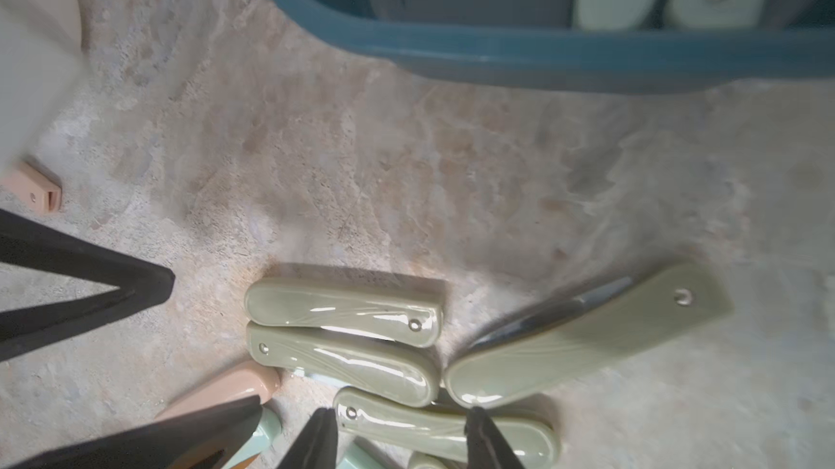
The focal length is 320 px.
The approach depth from the fingertips to the olive fruit knives near (341, 316) is about six centimetres.
Relative to the jaws, the side-to-side position of the olive fruit knives near (341, 316) is three centimetres to the left.
